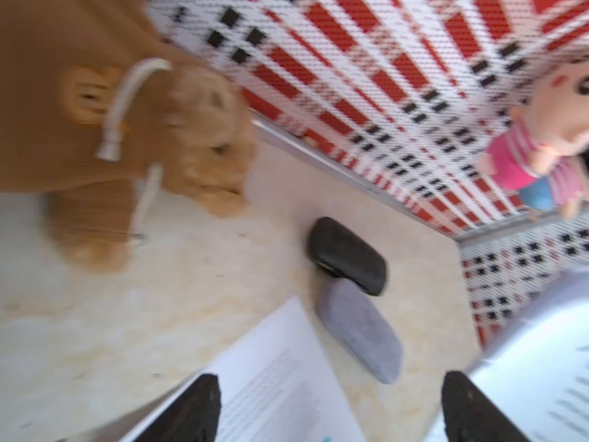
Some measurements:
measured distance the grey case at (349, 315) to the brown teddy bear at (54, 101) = 314mm
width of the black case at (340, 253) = 65mm
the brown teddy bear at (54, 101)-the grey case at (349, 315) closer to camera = the brown teddy bear
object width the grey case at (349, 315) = 62mm
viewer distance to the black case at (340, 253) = 384mm
